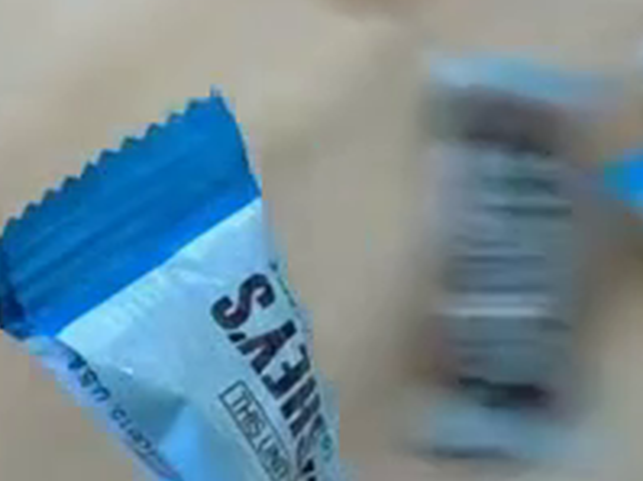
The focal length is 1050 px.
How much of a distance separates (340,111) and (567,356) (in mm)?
73

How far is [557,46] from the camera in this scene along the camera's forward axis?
26.4 cm

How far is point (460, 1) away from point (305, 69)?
0.141 ft

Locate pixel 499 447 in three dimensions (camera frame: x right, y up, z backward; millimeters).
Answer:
(36, -42, -217)

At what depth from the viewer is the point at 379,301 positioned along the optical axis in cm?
22.7

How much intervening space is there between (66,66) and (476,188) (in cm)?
9.5

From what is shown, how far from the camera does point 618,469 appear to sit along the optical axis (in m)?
0.221

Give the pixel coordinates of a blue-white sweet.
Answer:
(179,340)

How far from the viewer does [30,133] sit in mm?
229

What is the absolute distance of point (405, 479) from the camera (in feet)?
0.694

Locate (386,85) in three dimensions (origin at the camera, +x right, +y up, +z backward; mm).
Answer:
(14, 35, -251)

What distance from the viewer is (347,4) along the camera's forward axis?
0.258 metres

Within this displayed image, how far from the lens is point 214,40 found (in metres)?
0.247

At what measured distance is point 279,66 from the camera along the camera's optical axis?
9.75 inches

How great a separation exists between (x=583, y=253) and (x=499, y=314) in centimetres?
3.1
